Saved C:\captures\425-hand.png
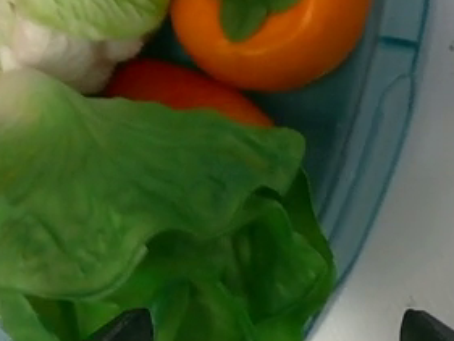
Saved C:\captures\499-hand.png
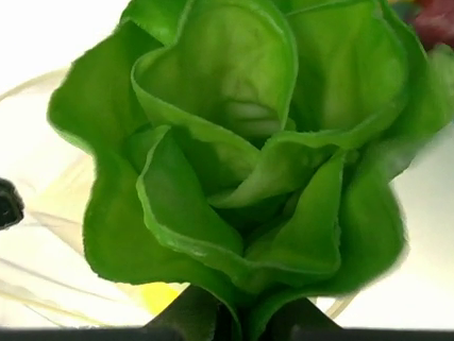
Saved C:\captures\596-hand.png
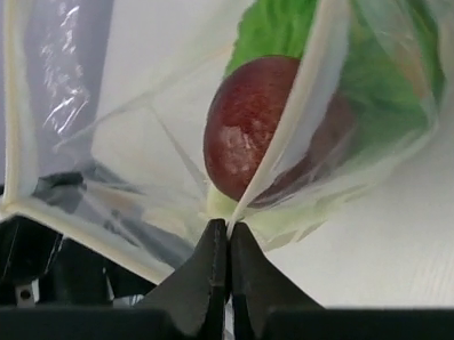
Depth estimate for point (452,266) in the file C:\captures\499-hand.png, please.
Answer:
The camera is separated from point (452,266) in the file C:\captures\499-hand.png by 27.9 cm.
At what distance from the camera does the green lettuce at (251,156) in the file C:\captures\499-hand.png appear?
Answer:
The range from the camera to the green lettuce at (251,156) in the file C:\captures\499-hand.png is 10.2 cm.
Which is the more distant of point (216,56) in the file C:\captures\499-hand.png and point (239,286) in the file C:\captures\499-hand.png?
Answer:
Between point (216,56) in the file C:\captures\499-hand.png and point (239,286) in the file C:\captures\499-hand.png, the greater distance from the camera belongs to point (216,56) in the file C:\captures\499-hand.png.
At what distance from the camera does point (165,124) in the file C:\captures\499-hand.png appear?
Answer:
The estimated depth of point (165,124) in the file C:\captures\499-hand.png from the camera is 10.5 cm.
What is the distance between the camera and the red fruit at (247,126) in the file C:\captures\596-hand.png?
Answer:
The range from the camera to the red fruit at (247,126) in the file C:\captures\596-hand.png is 16.2 cm.
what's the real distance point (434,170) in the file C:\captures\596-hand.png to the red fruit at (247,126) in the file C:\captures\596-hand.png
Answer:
The direct distance between point (434,170) in the file C:\captures\596-hand.png and the red fruit at (247,126) in the file C:\captures\596-hand.png works out to 21.1 cm.
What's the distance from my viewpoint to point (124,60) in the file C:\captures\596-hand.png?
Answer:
The scene depth at point (124,60) in the file C:\captures\596-hand.png is 68.9 cm.
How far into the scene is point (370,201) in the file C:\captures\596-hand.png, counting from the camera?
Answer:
The depth of point (370,201) in the file C:\captures\596-hand.png is 35.7 cm.
